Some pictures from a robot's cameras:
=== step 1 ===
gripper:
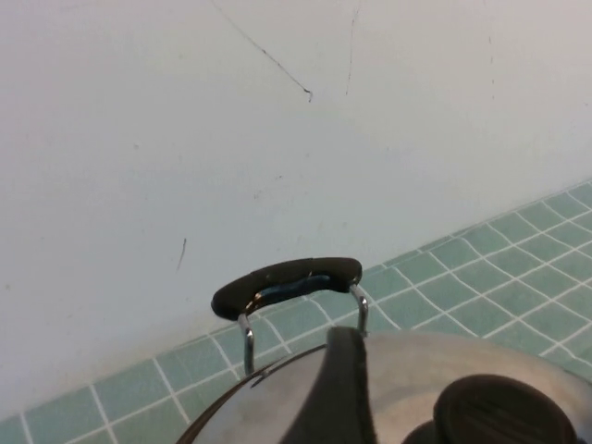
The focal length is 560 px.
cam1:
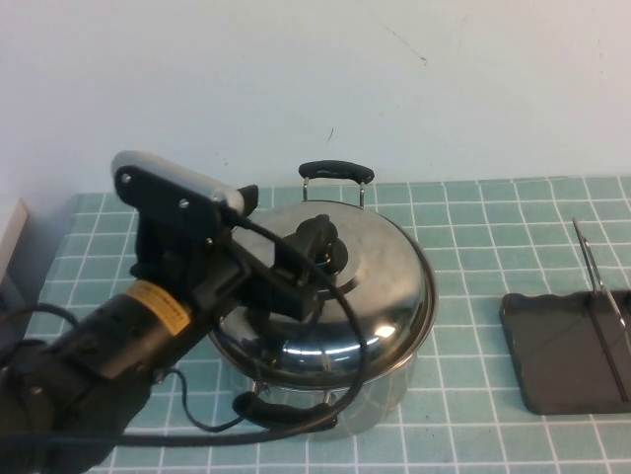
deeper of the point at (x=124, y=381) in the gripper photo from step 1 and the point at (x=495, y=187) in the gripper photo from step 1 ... The point at (x=495, y=187) in the gripper photo from step 1
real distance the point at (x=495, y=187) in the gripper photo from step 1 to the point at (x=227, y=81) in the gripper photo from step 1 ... 41 centimeters
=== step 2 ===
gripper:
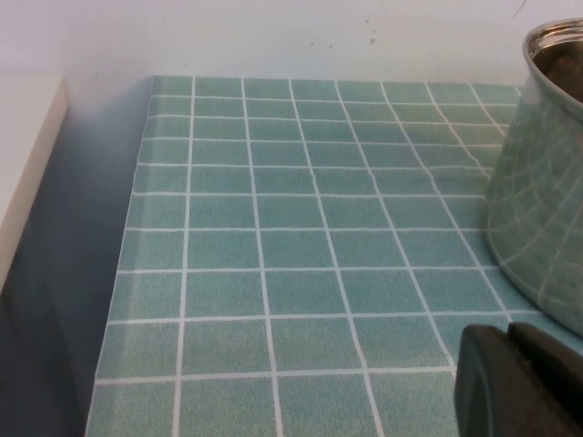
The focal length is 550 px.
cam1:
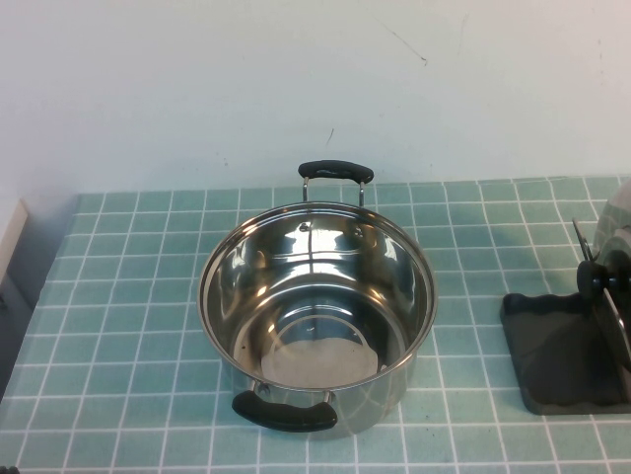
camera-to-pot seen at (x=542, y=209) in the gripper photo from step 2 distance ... 33 centimeters
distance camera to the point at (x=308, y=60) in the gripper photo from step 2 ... 61 centimeters
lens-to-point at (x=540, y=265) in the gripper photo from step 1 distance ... 66 centimeters
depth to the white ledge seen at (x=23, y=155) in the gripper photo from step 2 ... 47 centimeters
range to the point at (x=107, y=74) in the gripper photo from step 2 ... 59 centimeters
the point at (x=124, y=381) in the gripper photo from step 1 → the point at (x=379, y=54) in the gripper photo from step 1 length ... 37 centimeters
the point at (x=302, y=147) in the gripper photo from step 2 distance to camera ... 50 centimeters
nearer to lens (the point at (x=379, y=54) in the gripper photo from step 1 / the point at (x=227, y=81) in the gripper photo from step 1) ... The point at (x=227, y=81) in the gripper photo from step 1
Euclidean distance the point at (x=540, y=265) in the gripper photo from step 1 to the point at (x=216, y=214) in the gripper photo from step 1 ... 40 centimeters
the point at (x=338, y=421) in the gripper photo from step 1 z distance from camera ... 8 centimeters
